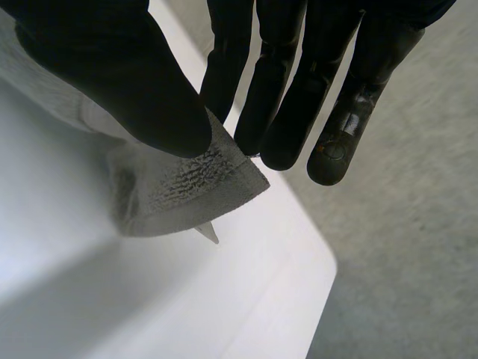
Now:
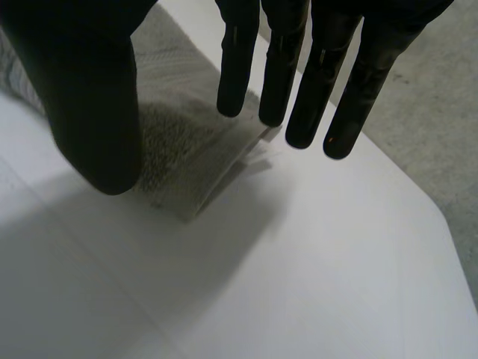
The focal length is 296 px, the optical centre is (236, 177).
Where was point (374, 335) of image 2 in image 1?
[210, 339]
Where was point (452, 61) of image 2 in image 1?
[358, 163]
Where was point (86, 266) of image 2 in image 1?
[72, 287]
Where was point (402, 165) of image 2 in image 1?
[318, 226]
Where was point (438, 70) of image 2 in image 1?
[349, 166]
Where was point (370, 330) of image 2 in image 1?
[208, 336]
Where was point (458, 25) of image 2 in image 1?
[364, 141]
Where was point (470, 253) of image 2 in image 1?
[354, 300]
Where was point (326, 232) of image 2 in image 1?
[207, 279]
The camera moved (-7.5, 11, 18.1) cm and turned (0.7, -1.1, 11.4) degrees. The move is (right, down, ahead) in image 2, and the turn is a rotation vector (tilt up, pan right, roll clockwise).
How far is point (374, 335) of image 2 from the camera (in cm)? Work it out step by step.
Match in image 1: (210, 339)
Lens distortion: small
Without the rotation = (210, 339) rotated by (-0.7, 1.1, -11.4) degrees = (249, 345)
Disparity in x = 249 - 374 = -125 px
Pixels from centre = 249 - 236 = 13 px
Depth = (focal length · move right - pixels from centre · move ahead) / disparity = (296 · (-7.5) - 13 · 18.1) / (-125) = (-2220 - 235.3) / (-125) = -2455.3 / (-125) = 19.6 cm
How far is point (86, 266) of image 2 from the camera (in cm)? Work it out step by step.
Match in image 1: (72, 287)
Lens distortion: small
Without the rotation = (72, 287) rotated by (-0.7, 1.1, -11.4) degrees = (104, 320)
Disparity in y = 320 - 266 = 54 px
Pixels from centre = 320 - 177 = 143 px
Depth = (focal length · move down - pixels from centre · move ahead) / disparity = (296 · 11 - 143 · 18.1) / 54 = (3256 - 2588.3) / 54 = 667.7 / 54 = 12.4 cm
